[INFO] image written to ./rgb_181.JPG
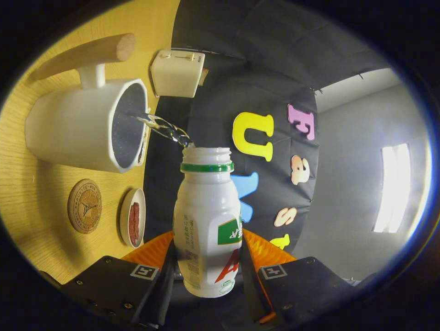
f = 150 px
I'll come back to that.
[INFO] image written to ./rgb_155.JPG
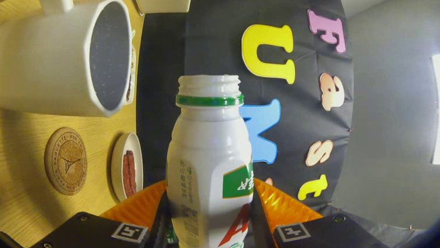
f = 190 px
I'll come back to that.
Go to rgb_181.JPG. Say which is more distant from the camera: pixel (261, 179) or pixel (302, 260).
pixel (261, 179)
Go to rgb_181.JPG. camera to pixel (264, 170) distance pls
~82.4 cm
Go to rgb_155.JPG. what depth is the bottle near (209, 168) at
~9.3 cm
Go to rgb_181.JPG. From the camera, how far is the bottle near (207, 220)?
~8.7 cm
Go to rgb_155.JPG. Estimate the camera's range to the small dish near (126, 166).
~40.0 cm
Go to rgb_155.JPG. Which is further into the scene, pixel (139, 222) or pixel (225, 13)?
pixel (225, 13)
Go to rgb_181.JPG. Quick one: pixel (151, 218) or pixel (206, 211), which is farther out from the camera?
pixel (151, 218)
